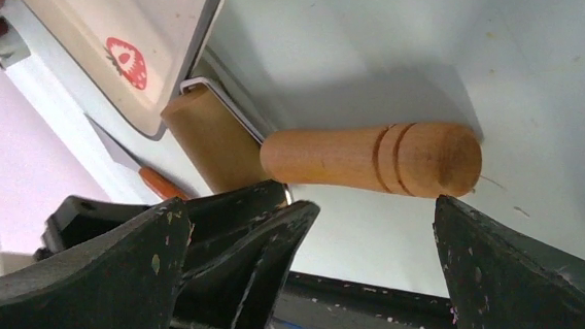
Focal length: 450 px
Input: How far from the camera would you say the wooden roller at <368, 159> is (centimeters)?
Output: 17.5cm
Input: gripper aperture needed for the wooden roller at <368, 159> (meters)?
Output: 0.025m
